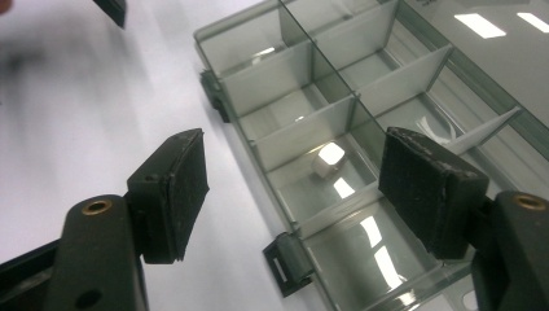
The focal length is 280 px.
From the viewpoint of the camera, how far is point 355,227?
164mm

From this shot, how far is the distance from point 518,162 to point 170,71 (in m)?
0.253

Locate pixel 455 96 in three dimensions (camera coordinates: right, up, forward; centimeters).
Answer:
(12.3, 4.0, 19.0)

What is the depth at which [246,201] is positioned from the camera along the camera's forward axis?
17.9 centimetres

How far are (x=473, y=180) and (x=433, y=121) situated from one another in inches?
5.22

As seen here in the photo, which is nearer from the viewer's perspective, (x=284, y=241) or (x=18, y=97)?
(x=284, y=241)

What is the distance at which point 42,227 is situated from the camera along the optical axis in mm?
189

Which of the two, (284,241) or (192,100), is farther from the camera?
(192,100)

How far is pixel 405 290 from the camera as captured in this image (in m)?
0.148

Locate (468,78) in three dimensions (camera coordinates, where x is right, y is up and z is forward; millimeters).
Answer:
(113, 45, 162)

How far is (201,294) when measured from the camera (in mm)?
159

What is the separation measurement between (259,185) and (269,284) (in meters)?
0.058

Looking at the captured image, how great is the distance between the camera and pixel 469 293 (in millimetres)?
143

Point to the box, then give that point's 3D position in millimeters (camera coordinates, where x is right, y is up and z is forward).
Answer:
(291, 71), at (12, 56, 189)

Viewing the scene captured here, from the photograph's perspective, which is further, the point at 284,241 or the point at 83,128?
the point at 83,128

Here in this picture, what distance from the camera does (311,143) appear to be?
17.7 centimetres

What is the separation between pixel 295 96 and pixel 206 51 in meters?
0.072

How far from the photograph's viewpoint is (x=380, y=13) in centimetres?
18.2

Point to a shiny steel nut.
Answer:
(326, 158)
